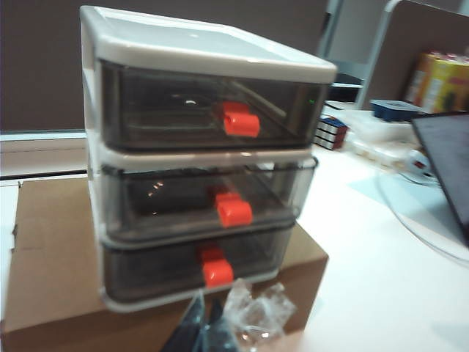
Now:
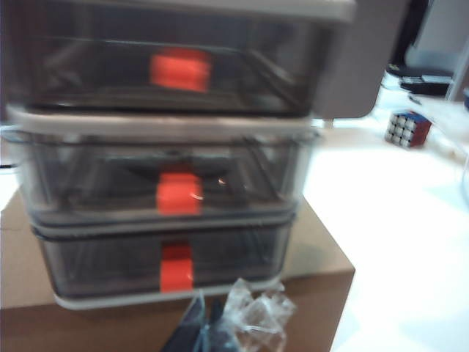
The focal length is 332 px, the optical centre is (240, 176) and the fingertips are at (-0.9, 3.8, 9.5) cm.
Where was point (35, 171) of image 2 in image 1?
[116, 198]
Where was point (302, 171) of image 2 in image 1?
[305, 188]
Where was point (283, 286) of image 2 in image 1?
[279, 275]
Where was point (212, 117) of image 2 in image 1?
[249, 151]
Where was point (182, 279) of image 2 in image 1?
[221, 275]
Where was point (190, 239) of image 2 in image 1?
[219, 244]
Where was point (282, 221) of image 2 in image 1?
[287, 225]
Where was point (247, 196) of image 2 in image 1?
[264, 207]
